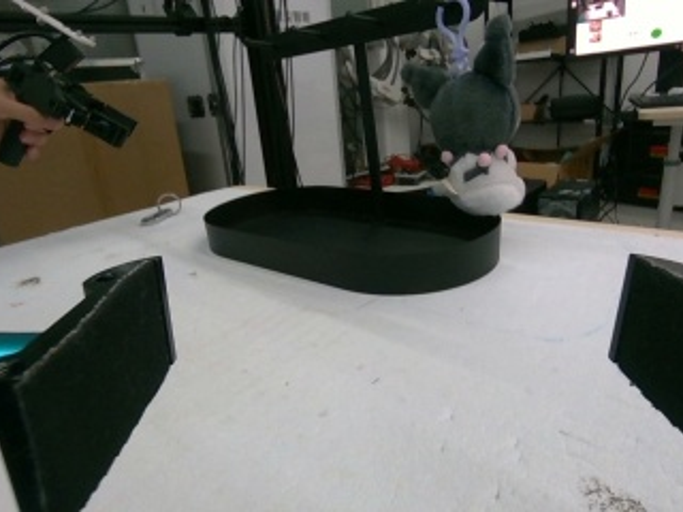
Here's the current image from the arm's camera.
[INFO] closest between pixel <327, 167> and pixel <212, 329>: pixel <212, 329>
[INFO] depth of pixel <564, 144> (feet): 9.4
[INFO] depth to pixel <440, 24> (feet): 1.1
[INFO] Euclidean pixel <327, 167>–pixel <193, 43> (feet): 3.0
[INFO] greater camera distance (pixel <152, 144>, pixel <58, 118>): pixel <152, 144>
